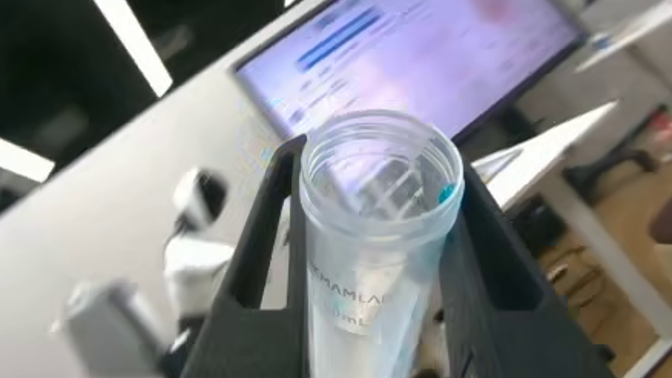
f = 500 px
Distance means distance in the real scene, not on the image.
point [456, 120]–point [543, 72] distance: 0.6 m.
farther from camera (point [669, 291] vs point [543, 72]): Point [543, 72].
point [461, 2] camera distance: 2.9 m.
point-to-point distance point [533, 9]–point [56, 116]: 3.8 m.
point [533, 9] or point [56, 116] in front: Point [533, 9].
